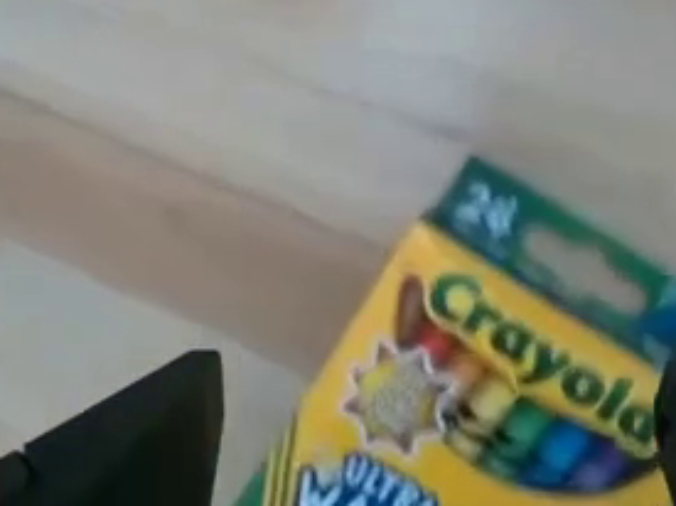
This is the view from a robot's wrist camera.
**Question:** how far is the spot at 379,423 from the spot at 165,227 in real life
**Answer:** 7.9 cm

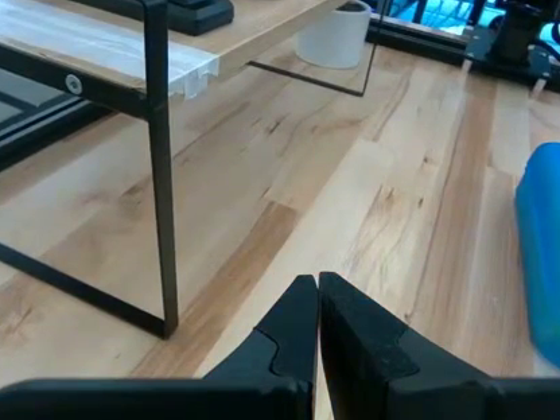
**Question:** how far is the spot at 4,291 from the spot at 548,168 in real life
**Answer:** 40.4 cm

